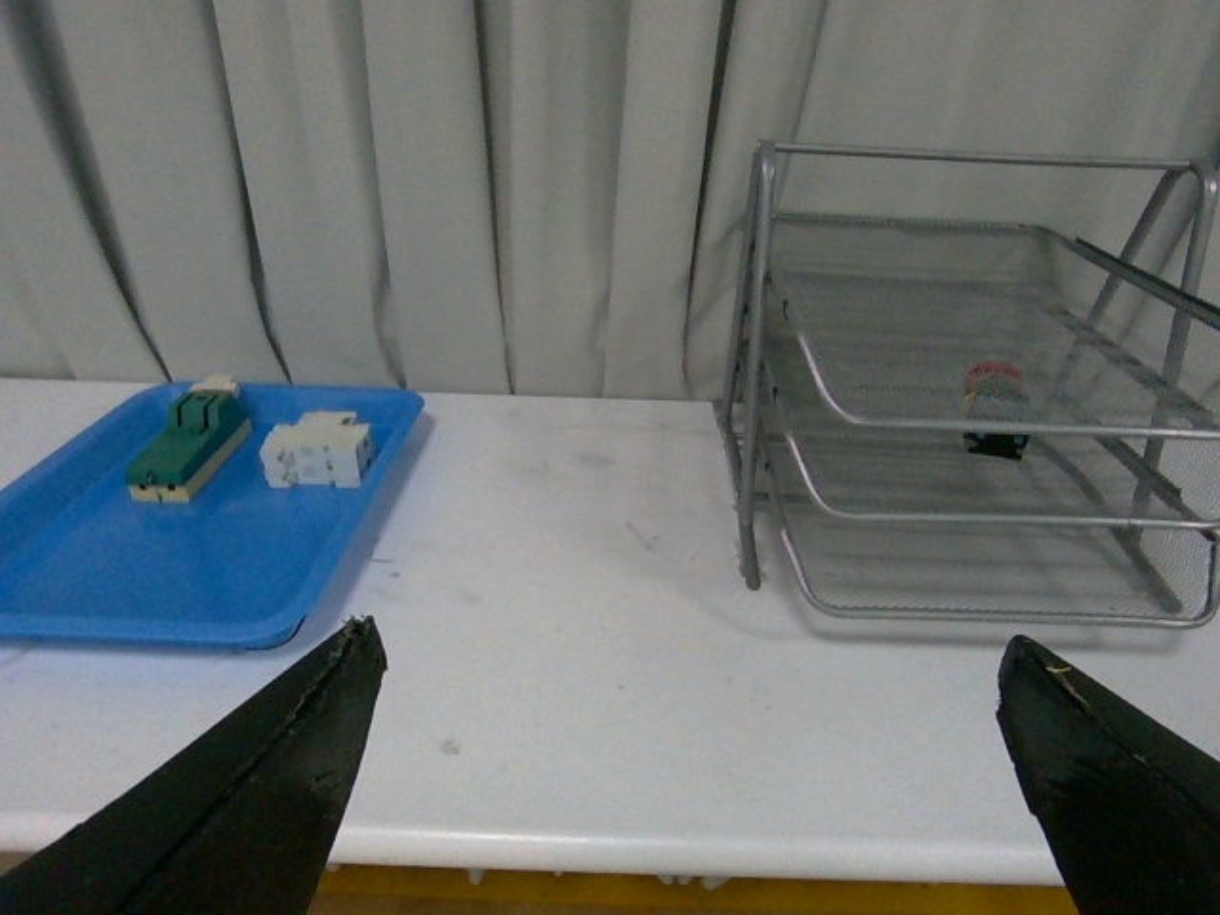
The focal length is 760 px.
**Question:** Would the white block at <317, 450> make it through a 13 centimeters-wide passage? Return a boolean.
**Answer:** True

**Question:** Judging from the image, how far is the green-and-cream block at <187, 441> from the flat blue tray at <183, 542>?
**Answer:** 11.4 centimeters.

